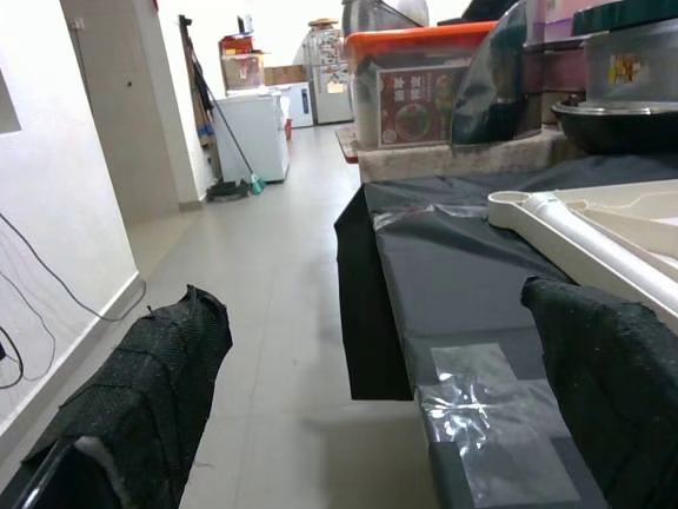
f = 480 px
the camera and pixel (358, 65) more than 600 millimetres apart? yes
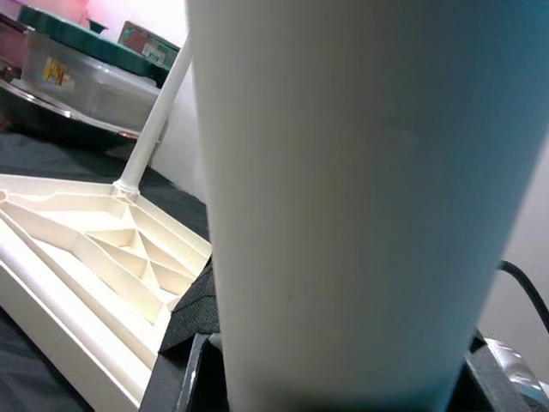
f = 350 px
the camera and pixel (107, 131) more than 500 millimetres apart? yes
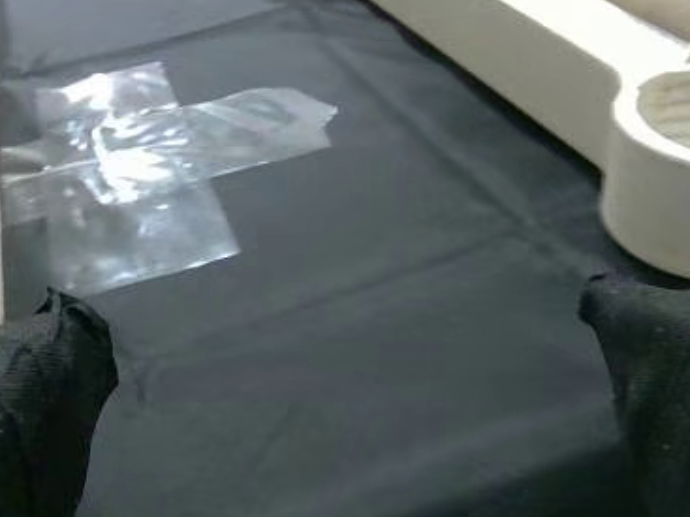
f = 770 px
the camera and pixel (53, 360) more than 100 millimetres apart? no
